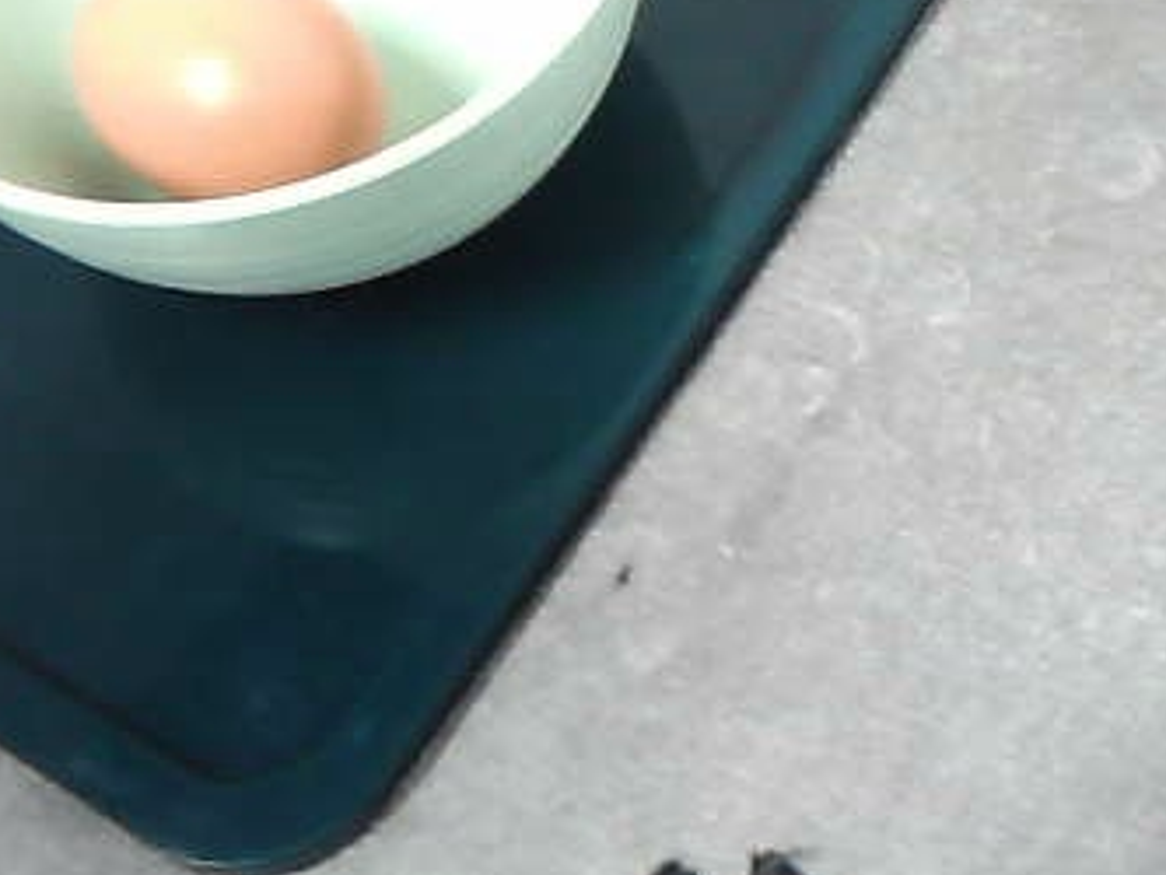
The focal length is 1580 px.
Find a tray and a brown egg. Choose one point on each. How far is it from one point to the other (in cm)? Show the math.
Tray: pixel (99, 540), depth ~ 26.6 cm
Brown egg: pixel (218, 68), depth ~ 24.9 cm
Difference across the image ~ 7.8 cm
Depth difference = 26.6 - 24.9 = 1.7 cm
Distance = sqrt(difference across the image**2 + depth difference**2) = sqrt(7.8**2 + 1.7**2) = 8.0 cm
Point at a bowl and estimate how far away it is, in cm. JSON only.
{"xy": [449, 12], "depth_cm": 29.5}
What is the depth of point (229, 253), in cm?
22.9
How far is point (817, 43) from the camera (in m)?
0.296
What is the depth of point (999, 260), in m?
0.279
